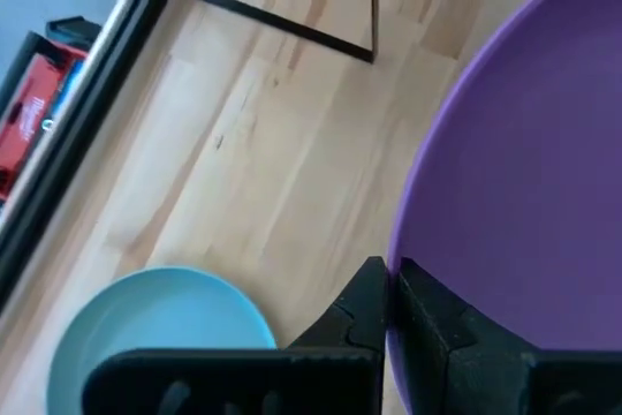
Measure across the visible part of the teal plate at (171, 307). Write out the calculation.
Physical size ≈ 16.3 cm
Edge pixels: (52, 362), (246, 296)
Apparent size = sqrt((246 - 52)^2 + (362 - 296)^2) = 205 px
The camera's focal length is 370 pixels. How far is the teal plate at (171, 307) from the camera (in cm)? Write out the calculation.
Depth = focal length * physical size / apparent size = 370 * 16.3 / 205 = 29.4 cm
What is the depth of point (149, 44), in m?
0.348
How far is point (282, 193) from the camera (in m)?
0.327
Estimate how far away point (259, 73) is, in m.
0.343
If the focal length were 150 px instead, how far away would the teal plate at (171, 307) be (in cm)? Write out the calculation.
Depth = focal length * physical size / apparent size = 150 * 16.3 / 205 = 11.9 cm
